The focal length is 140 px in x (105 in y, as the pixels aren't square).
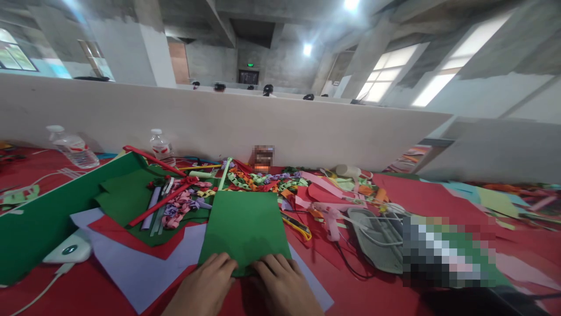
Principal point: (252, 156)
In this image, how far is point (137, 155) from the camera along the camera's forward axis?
0.520m

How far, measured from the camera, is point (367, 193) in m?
0.547

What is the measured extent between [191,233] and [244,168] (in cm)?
33.1

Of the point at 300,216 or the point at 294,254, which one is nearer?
the point at 294,254

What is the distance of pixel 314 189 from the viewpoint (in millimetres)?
542

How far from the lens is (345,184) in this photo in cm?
60.9

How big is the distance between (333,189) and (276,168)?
26.1 centimetres

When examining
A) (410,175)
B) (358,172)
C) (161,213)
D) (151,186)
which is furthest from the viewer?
(410,175)

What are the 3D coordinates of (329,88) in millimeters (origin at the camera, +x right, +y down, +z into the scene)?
(2809, -3290, 5021)

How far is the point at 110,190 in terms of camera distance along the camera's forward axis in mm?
402

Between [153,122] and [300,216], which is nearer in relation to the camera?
[300,216]

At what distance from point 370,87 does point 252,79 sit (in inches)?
162.09

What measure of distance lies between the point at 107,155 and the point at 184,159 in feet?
1.188

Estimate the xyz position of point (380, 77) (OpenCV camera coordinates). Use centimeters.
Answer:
(367.9, -298.9, 394.9)

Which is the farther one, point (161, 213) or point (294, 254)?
point (161, 213)

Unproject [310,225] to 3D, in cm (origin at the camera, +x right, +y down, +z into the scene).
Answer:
(17.3, 27.0, 41.0)

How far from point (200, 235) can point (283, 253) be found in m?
0.216

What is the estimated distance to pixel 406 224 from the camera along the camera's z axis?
56.8 cm

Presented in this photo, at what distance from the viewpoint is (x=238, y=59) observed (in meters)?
4.693

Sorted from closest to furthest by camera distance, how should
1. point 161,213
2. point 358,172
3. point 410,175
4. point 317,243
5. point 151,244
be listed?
1. point 151,244
2. point 317,243
3. point 161,213
4. point 358,172
5. point 410,175

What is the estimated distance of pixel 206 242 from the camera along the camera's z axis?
0.340 metres

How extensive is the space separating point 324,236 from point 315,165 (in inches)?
16.16

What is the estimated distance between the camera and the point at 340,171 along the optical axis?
66.1cm
